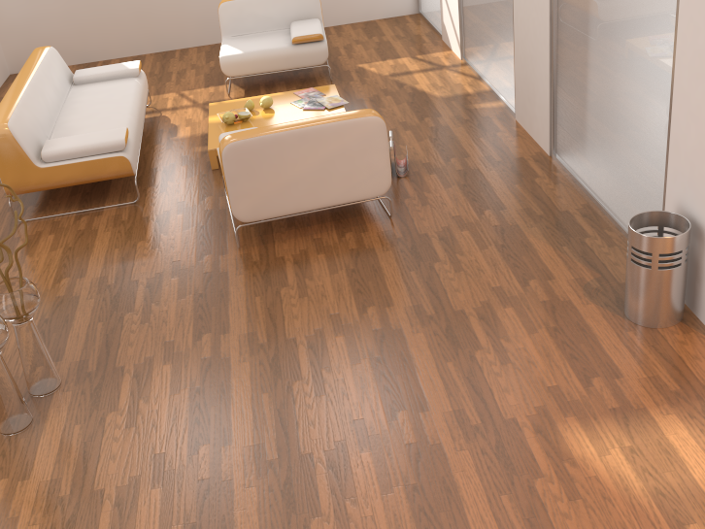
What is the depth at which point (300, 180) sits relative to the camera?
184 inches

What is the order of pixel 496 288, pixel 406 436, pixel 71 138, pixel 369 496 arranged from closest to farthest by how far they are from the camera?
pixel 369 496
pixel 406 436
pixel 496 288
pixel 71 138

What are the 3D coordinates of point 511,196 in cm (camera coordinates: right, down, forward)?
(93, -40, 505)

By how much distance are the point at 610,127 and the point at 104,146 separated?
303 cm

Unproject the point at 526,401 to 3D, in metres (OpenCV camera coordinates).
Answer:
(0.69, 0.54, 3.46)

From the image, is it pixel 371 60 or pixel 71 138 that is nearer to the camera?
pixel 71 138

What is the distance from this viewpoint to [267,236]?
4.94 meters

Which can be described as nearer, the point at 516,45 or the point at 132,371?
the point at 132,371

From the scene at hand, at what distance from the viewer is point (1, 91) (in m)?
8.18

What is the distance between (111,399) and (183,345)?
451 mm

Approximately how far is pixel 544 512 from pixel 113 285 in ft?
8.75

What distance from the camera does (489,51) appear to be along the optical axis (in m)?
6.53

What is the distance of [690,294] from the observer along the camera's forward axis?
12.6 feet

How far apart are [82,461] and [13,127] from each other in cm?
264

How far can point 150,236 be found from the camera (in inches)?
201

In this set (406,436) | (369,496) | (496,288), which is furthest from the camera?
(496,288)

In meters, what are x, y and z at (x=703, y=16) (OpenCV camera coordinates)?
(1.35, -0.96, 3.33)

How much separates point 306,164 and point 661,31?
6.20 ft

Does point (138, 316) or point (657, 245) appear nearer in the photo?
point (657, 245)

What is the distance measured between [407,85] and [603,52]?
275cm

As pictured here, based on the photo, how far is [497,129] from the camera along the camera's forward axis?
5.96 metres

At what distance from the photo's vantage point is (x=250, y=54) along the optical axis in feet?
23.3

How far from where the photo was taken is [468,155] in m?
5.63
